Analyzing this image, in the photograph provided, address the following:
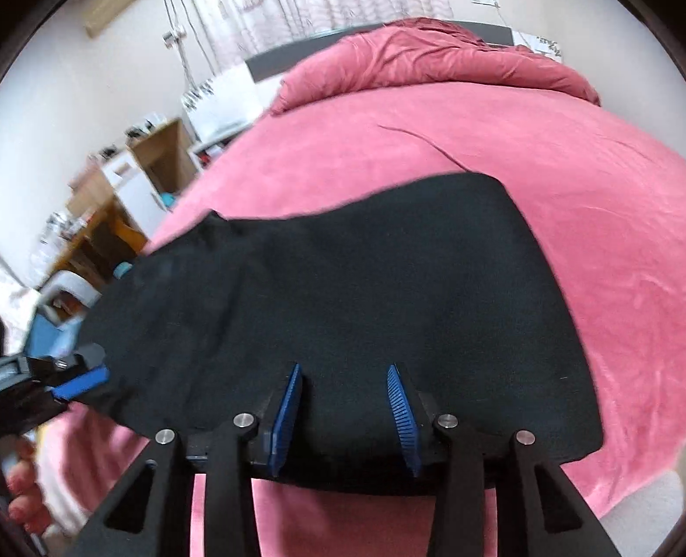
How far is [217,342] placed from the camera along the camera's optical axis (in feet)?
0.537

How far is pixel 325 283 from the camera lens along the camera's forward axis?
0.155 metres

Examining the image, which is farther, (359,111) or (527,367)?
(359,111)

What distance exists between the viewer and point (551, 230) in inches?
7.20

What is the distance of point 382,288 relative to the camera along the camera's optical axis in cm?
14.2

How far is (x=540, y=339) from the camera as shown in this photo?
0.097 m

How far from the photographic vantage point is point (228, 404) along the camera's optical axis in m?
0.131

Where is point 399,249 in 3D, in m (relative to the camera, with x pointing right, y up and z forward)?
(0.032, 0.017, 0.151)

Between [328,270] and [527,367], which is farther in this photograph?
[328,270]

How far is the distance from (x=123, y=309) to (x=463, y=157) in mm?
463

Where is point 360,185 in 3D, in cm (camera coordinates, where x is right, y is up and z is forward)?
(1.9, 10.6, 29.4)

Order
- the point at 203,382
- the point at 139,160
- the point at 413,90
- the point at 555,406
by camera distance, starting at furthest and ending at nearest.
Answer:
the point at 139,160
the point at 413,90
the point at 203,382
the point at 555,406

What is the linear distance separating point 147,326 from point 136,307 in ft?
0.185

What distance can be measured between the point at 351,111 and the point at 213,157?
1.397 metres

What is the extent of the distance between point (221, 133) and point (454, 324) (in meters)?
1.952

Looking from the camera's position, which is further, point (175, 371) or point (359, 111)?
point (359, 111)

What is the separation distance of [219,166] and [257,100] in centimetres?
134.8

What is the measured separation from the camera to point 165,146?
1.655 m

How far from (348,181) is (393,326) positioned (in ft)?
0.758

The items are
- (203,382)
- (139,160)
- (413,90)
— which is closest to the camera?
(203,382)

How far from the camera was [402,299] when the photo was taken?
0.134 metres

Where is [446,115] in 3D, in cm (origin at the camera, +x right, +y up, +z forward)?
(20.4, 32.9, 44.0)

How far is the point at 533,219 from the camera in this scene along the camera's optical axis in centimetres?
19.6
